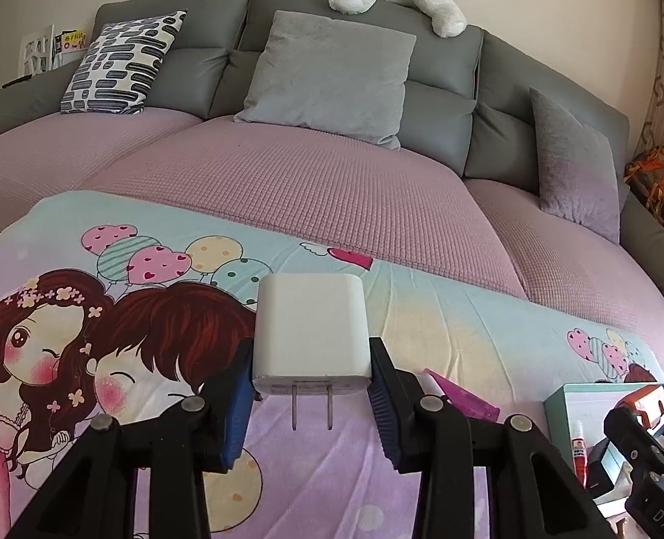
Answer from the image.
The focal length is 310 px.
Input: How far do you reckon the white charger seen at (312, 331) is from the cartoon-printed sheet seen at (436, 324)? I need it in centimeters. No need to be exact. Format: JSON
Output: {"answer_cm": 22}
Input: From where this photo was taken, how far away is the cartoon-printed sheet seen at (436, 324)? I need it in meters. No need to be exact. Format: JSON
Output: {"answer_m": 0.29}
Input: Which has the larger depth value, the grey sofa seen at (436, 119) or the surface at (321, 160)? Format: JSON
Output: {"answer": "grey sofa seen at (436, 119)"}
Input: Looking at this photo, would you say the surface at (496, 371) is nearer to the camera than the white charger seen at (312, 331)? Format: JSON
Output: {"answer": false}
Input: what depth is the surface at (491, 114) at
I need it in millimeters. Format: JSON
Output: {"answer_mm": 788}
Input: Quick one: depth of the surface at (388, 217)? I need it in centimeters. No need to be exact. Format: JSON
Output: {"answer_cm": 44}
